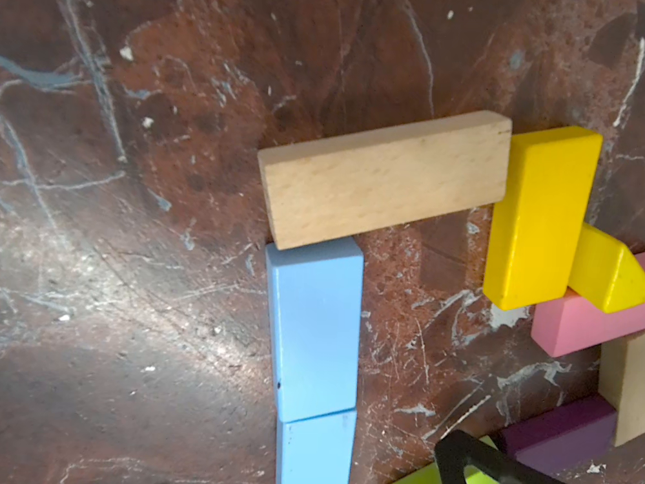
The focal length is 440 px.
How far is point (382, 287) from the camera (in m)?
0.16
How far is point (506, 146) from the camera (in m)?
0.13
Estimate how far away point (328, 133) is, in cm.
13.1
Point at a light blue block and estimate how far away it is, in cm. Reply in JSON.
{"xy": [314, 441], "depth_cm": 16.6}
